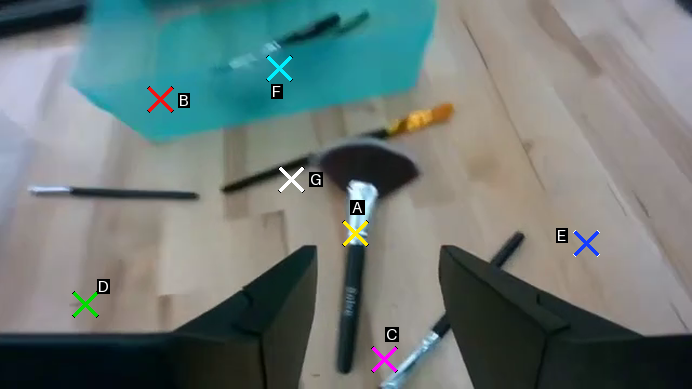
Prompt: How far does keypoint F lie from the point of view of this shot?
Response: 9.6 inches

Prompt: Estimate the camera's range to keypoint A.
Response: 9.0 inches

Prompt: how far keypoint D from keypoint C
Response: 7.7 inches

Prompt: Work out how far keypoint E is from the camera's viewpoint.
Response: 8.4 inches

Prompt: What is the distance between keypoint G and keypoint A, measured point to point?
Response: 2.6 inches

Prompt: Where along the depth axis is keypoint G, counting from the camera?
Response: 10.1 inches

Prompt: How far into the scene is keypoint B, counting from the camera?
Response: 9.8 inches

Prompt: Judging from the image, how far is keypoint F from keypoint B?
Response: 3.5 inches

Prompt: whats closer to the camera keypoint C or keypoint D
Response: keypoint C

